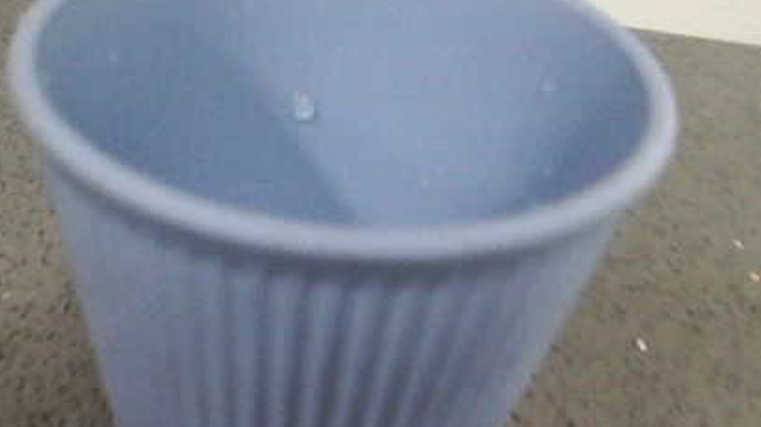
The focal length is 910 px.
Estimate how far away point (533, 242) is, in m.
0.089
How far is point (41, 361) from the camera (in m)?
0.218
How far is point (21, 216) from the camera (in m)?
0.261
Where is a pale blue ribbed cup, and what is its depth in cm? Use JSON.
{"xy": [349, 160], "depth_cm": 16.5}
